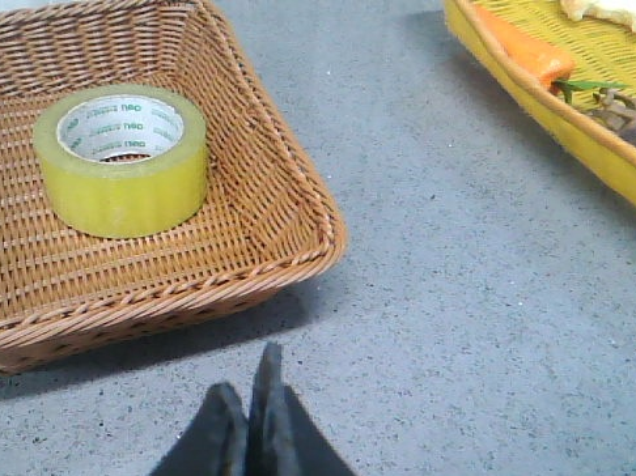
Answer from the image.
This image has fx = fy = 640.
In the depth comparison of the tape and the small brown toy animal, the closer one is the tape.
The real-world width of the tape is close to 10 centimeters.
